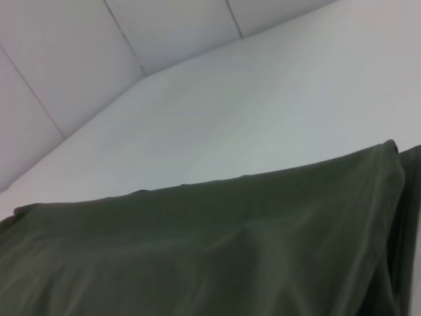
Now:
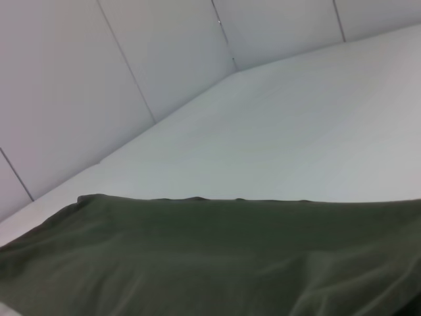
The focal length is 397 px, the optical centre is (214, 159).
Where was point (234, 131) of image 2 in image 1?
[143, 136]
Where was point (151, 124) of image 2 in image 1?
[61, 140]
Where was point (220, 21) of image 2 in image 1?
[120, 28]
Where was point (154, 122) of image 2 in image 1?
[63, 138]
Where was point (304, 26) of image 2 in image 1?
[203, 26]
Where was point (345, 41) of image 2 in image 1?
[242, 38]
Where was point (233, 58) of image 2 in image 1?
[139, 64]
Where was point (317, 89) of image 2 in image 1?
[219, 86]
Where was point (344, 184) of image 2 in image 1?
[242, 172]
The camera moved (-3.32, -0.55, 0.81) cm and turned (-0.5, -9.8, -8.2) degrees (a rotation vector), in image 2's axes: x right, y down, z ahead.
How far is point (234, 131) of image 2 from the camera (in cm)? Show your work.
In image 1: (143, 136)
Lens distortion: small
With the camera's turn undone = (143, 136) rotated by (0.5, 9.8, 8.2) degrees = (216, 128)
Disparity in x = 216 - 234 = -18 px
Pixels from centre = 216 - 214 = 2 px
Depth = (focal length * move right - pixels from centre * move ahead) / disparity = (397 * (-3.32) - 2 * 0.81) / (-18) = (-1318.04 - 1.62) / (-18) = -1319.66 / (-18) = 73.3 cm
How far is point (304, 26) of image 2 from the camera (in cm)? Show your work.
In image 1: (203, 26)
Lens distortion: small
With the camera's turn undone = (203, 26) rotated by (0.5, 9.8, 8.2) degrees = (291, 25)
Disparity in x = 291 - 304 = -13 px
Pixels from centre = 291 - 214 = 77 px
Depth = (focal length * move right - pixels from centre * move ahead) / disparity = (397 * (-3.32) - 77 * 0.81) / (-13) = (-1318.04 - 62.37) / (-13) = -1380.41 / (-13) = 106.2 cm
